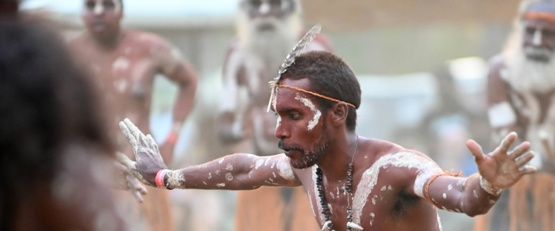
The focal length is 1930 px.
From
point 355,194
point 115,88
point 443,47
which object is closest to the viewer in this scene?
point 355,194

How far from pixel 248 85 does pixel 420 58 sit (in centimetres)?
1300

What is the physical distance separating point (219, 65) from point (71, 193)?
55.8ft

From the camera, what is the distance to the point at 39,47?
3732mm

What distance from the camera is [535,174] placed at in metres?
14.5

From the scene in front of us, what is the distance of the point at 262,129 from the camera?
45.4ft

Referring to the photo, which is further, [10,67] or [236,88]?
[236,88]

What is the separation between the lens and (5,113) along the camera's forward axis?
3575 millimetres

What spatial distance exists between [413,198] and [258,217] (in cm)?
697

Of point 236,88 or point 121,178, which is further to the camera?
point 236,88

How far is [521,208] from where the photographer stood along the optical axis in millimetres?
14055

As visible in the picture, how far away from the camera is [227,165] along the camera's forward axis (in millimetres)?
8285

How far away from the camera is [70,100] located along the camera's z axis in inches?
145

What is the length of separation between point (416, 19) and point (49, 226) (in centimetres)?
1217

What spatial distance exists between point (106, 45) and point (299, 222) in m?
1.92

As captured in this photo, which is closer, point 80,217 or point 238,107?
point 80,217

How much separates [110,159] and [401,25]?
1231cm

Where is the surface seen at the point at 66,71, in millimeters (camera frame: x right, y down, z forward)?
(-406, -85, 3733)

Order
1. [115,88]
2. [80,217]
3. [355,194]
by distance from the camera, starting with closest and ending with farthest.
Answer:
[80,217] → [355,194] → [115,88]

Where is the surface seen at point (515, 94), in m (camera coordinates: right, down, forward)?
(1.73, -0.15, 13.97)

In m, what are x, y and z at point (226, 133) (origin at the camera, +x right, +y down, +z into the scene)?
(-0.38, 0.13, 14.23)

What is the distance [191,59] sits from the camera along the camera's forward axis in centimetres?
1980

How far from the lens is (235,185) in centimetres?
828
